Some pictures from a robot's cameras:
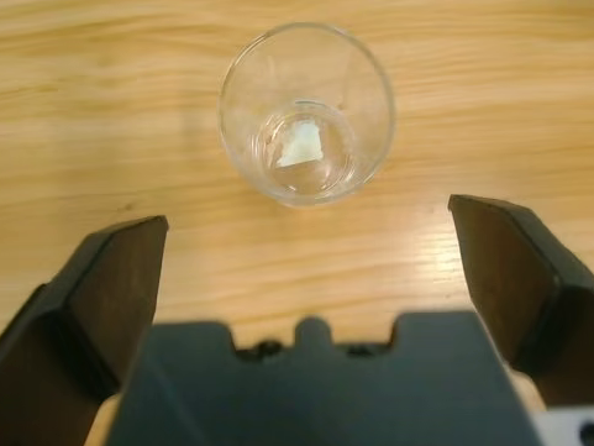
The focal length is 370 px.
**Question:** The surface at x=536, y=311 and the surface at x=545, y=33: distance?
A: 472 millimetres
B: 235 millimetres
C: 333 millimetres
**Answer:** B

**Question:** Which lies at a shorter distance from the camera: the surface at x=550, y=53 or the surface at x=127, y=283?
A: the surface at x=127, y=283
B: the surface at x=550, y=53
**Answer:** A

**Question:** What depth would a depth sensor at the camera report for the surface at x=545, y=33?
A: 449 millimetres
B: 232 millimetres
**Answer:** B

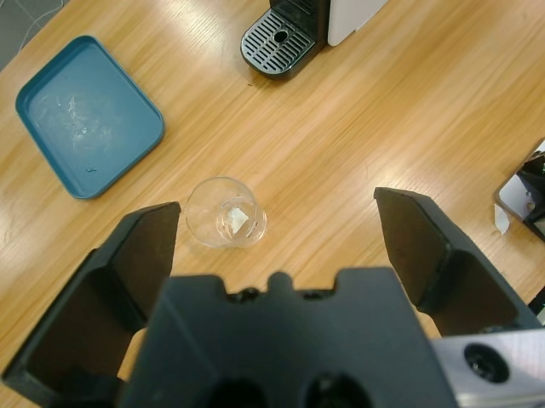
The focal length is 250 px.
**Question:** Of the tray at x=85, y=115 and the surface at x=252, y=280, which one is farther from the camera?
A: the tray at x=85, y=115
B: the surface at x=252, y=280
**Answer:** A

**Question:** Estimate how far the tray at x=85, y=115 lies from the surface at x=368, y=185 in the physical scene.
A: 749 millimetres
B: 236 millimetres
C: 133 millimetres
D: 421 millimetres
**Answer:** D

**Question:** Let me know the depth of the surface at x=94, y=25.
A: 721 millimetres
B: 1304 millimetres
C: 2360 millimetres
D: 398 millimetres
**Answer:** D

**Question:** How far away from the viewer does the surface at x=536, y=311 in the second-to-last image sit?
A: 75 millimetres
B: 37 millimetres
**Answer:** A

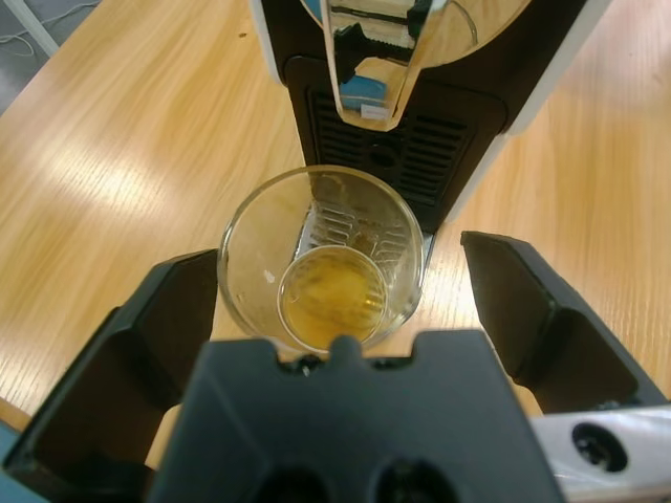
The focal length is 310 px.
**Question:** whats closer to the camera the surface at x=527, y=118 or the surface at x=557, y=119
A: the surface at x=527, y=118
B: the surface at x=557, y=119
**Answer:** A

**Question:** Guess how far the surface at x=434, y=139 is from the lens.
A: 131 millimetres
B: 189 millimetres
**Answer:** A

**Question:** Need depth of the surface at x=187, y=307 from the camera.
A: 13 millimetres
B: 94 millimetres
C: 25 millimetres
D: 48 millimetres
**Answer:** B

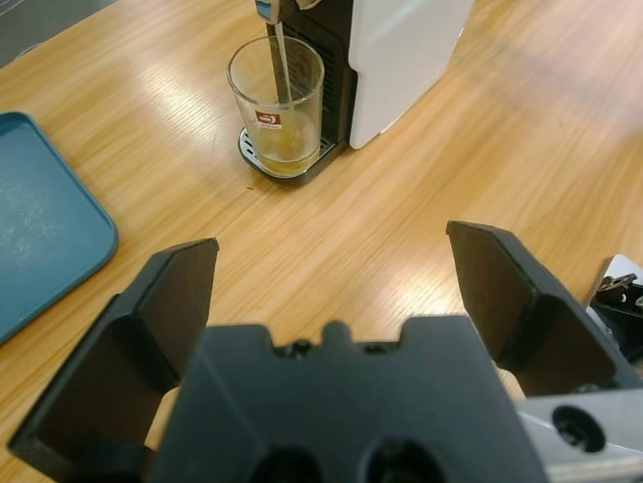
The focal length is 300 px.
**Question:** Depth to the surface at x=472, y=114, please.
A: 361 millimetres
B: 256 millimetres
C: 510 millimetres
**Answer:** A

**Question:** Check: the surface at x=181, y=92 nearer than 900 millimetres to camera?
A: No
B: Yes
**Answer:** B

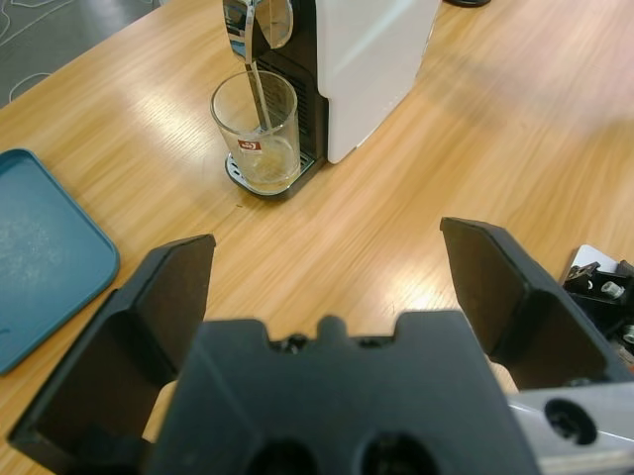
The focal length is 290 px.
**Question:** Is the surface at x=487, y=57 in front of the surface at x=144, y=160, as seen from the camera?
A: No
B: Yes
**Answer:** A

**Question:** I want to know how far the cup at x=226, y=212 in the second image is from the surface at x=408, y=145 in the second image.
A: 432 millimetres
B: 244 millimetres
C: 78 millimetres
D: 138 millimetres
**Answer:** B

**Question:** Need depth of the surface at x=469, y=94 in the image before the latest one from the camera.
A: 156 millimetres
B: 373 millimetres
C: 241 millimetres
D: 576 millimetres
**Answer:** B

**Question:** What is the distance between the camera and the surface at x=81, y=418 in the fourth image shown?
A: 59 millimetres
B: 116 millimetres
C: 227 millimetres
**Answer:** A

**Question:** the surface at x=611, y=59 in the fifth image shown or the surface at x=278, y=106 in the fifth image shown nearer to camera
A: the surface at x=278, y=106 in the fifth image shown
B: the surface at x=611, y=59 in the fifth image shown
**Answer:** A

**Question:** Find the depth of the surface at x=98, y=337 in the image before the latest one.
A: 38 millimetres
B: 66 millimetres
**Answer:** B

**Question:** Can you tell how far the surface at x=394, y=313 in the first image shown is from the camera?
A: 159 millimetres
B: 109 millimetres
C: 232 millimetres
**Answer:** C

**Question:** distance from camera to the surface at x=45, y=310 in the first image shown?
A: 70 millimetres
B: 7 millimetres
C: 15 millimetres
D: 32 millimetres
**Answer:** A

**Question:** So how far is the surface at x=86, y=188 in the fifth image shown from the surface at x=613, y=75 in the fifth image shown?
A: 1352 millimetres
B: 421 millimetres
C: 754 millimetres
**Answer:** C

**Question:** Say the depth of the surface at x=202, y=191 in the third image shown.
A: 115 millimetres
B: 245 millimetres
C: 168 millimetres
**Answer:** B

